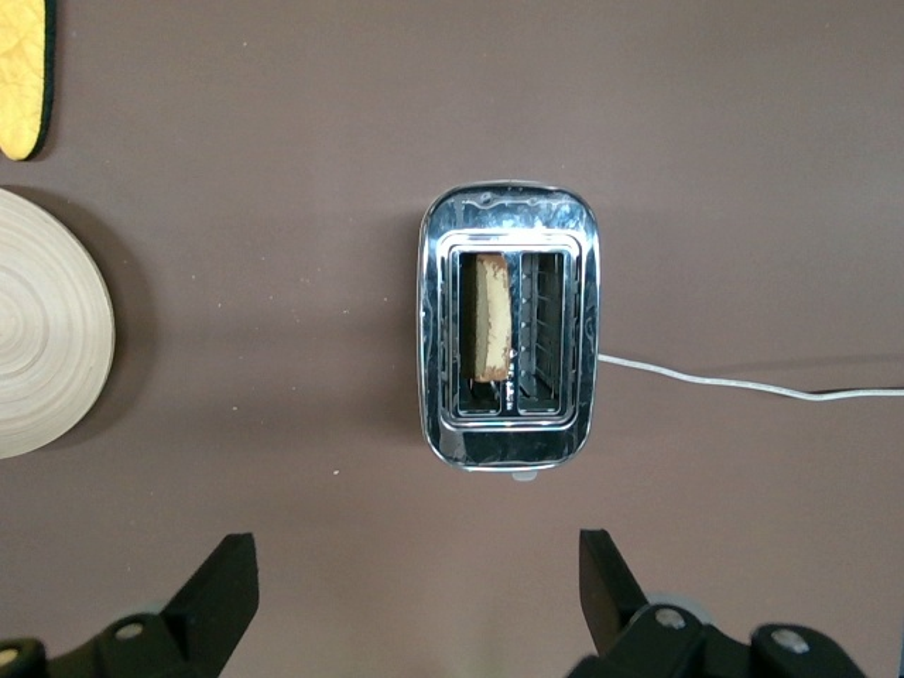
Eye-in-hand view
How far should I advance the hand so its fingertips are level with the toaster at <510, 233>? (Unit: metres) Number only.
0.296
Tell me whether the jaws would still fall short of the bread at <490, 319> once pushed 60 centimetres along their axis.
No
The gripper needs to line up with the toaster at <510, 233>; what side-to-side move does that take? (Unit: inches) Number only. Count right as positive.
2.3
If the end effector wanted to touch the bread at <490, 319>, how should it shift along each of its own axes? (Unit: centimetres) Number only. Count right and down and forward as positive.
(4.0, -4.6, 26.1)
